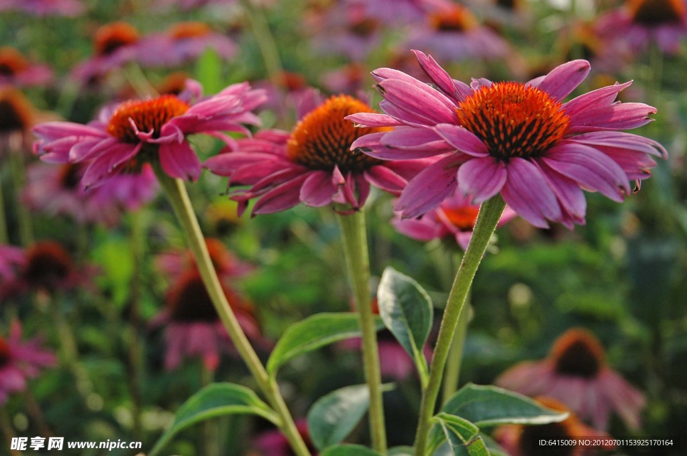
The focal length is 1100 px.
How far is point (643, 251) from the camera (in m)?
0.72
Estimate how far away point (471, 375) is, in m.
0.73
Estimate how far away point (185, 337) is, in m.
0.64
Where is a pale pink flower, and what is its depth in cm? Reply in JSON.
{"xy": [577, 381], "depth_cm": 66.2}
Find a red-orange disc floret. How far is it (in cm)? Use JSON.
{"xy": [513, 119], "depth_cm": 34.2}
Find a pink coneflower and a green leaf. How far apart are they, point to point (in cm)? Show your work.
Pink coneflower: pixel (510, 141), depth ~ 34.0 cm
Green leaf: pixel (498, 406), depth ~ 36.9 cm
Gap across the image ~ 8.6 cm
Depth gap = 36.9 - 34.0 = 2.9 cm
Straight-line distance = sqrt(gap across the image**2 + depth gap**2) = sqrt(8.6**2 + 2.9**2) = 9.1 cm
